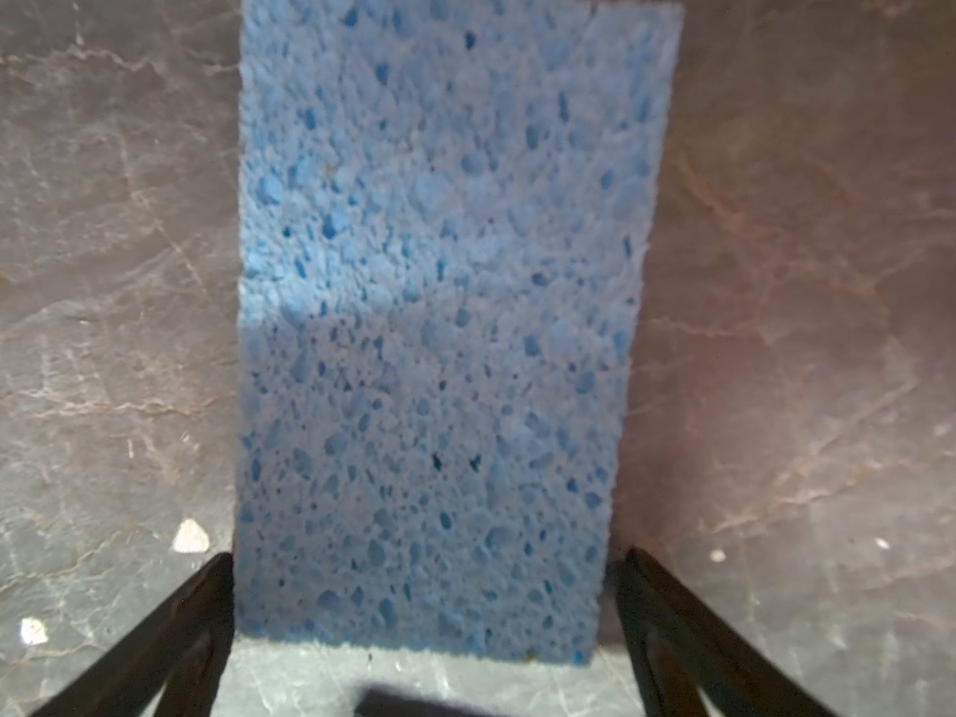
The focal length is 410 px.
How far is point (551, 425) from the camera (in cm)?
7.8
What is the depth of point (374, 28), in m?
0.070
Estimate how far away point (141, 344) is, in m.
0.092
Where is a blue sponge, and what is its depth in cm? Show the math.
Pixel: (427, 311)
Endpoints: (239, 313), (633, 335)
Span in pixels = sqrt((633 - 239)**2 + (335 - 313)**2) = 395 px
Physical span ~ 7.4 cm
Depth = focal length * physical span / span in pixels = 410 * 7.4 / 395 = 7.7 cm
